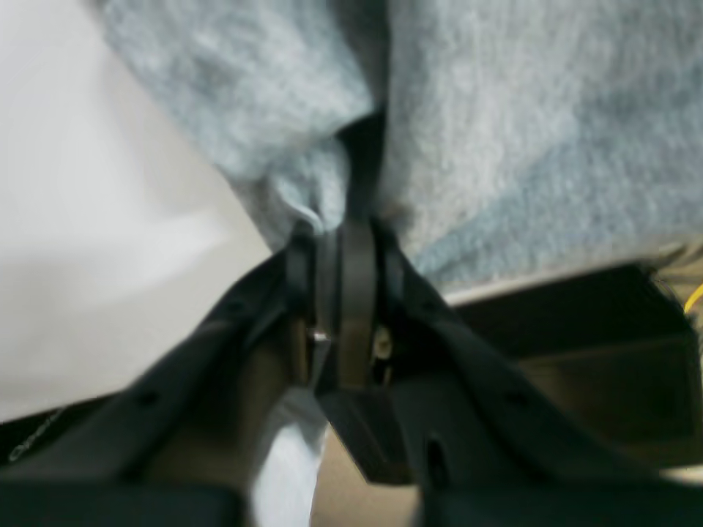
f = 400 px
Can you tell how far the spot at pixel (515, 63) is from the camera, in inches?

around 4.0 inches

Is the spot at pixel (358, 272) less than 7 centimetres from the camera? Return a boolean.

false

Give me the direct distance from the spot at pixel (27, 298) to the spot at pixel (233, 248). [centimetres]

around 13.2 centimetres

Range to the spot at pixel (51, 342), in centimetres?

around 20.7 centimetres

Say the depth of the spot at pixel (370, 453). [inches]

around 23.5 inches

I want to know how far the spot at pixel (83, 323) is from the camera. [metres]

around 0.192 metres

